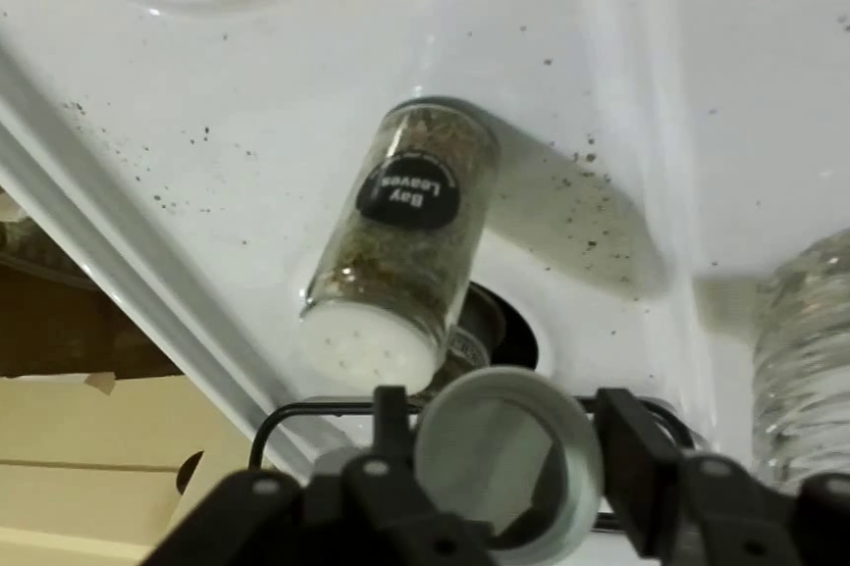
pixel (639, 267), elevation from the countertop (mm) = 0
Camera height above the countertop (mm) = 193
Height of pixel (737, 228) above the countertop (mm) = 25
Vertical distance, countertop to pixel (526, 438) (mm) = 103
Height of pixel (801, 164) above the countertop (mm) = 27
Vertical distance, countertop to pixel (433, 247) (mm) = 63
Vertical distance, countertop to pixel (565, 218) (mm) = 0
